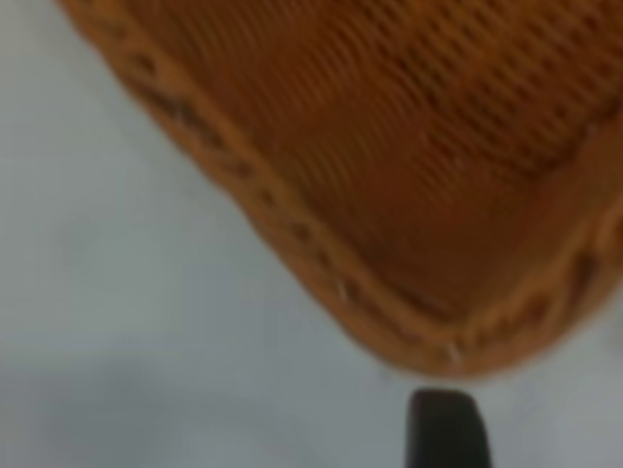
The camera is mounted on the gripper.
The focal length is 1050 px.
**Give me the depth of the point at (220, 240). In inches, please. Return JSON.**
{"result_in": 13.7}

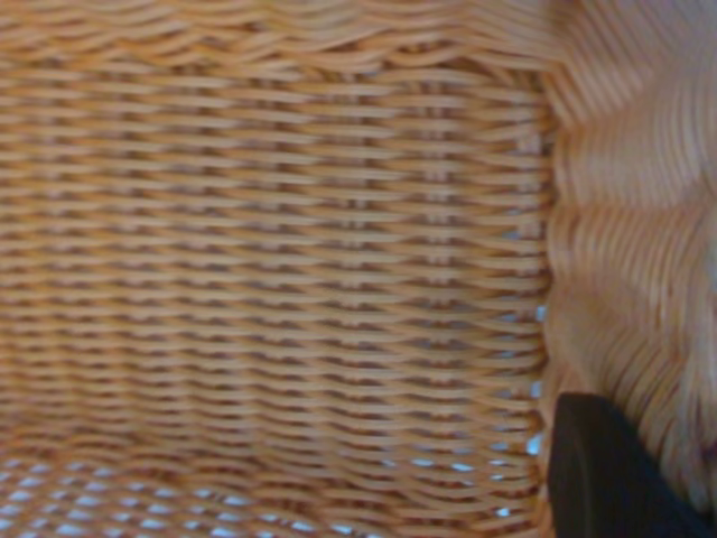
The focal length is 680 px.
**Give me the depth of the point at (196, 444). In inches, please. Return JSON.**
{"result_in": 8.1}

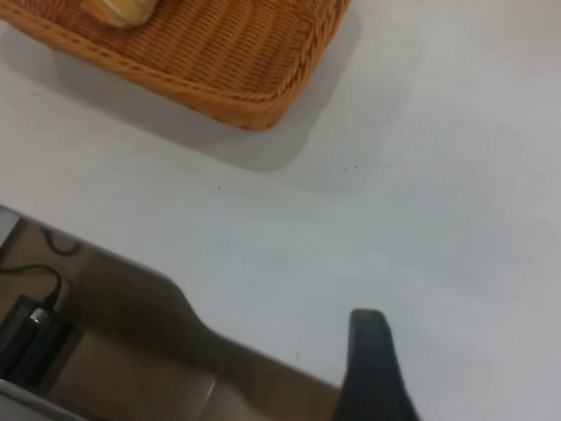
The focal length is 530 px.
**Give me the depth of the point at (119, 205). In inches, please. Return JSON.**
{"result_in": 17.1}

